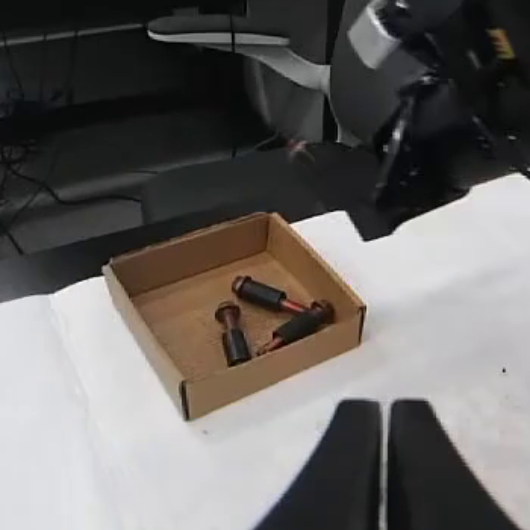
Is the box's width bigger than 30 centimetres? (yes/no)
no

